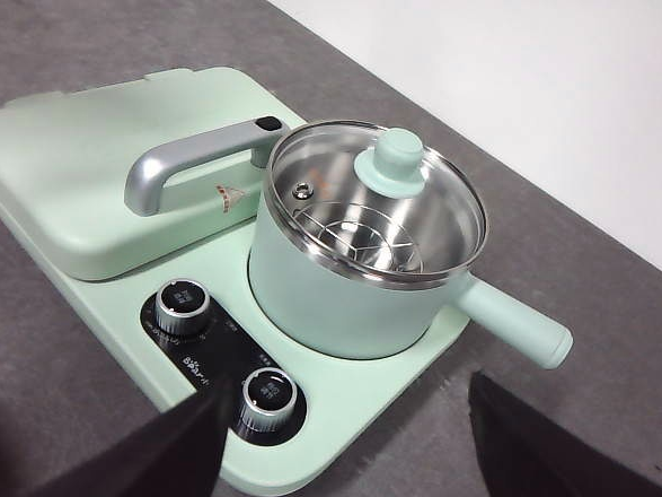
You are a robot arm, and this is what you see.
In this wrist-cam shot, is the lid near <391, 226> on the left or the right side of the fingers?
right
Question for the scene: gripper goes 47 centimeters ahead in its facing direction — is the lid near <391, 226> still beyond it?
Nope.
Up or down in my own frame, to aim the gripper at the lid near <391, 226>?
Down.
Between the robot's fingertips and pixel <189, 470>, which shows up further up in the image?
The robot's fingertips.
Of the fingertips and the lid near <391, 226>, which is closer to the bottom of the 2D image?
The fingertips.
